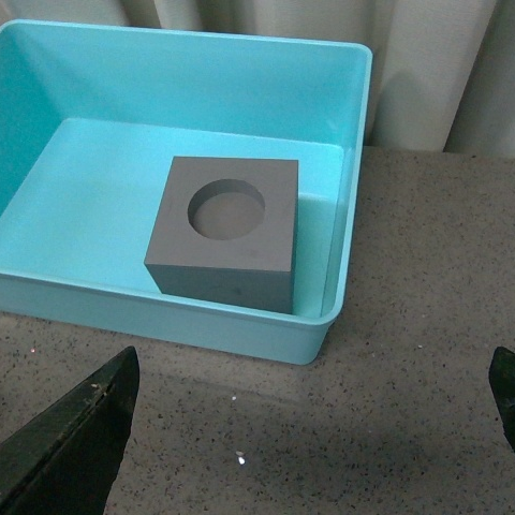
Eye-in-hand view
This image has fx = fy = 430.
fingertips to the box at pixel (57, 133) - 43.8 centimetres
